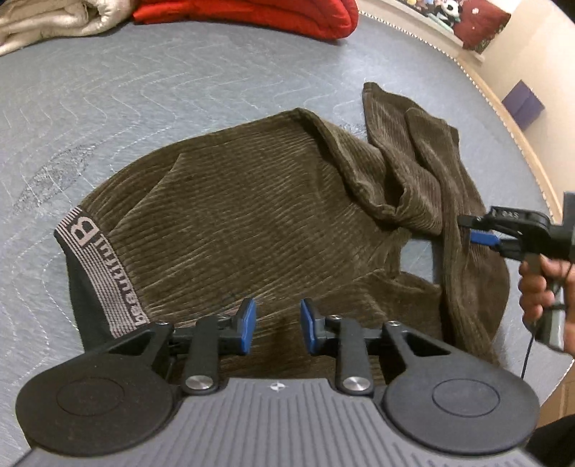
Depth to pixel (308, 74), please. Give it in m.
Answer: Its depth is about 0.475m.
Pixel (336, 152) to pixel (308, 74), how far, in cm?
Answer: About 26.6cm apart.
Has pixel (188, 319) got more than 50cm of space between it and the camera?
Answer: no
